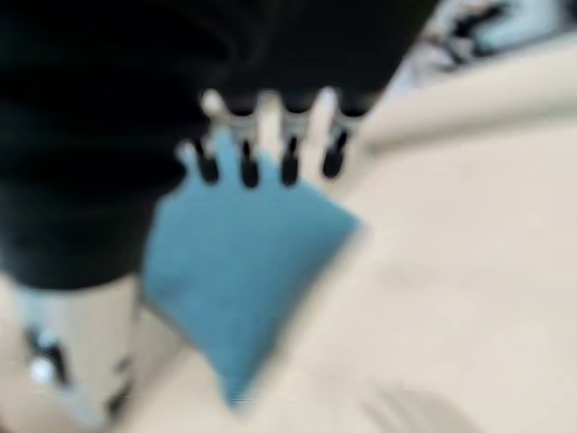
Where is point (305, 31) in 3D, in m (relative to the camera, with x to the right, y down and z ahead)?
(0.007, -0.043, 0.061)

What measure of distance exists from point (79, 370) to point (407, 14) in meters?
0.211

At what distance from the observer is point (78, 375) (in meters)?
0.162

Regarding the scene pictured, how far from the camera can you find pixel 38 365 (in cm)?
15.4

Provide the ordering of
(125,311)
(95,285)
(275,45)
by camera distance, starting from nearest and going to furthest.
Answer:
(275,45) < (95,285) < (125,311)

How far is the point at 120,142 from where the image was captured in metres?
0.065

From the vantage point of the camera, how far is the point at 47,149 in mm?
65

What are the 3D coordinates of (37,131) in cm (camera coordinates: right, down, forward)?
(-5.1, -2.1, 6.1)

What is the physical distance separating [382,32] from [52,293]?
130 mm

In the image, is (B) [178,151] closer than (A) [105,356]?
Yes

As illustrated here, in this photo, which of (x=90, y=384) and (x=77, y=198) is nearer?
(x=77, y=198)

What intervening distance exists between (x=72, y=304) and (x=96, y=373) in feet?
0.233

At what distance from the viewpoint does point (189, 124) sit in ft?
0.231

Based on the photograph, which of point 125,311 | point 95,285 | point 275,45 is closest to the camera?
point 275,45

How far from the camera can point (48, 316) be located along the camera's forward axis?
12.5 cm

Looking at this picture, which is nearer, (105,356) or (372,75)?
(372,75)

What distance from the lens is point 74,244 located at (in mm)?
89

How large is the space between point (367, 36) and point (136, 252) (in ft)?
0.322

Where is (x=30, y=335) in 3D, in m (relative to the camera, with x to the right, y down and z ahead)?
(-0.119, 0.051, 0.138)

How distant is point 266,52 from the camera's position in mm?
62

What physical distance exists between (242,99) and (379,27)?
0.040m

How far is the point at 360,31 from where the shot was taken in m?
0.064

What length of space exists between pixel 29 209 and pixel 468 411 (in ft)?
0.895
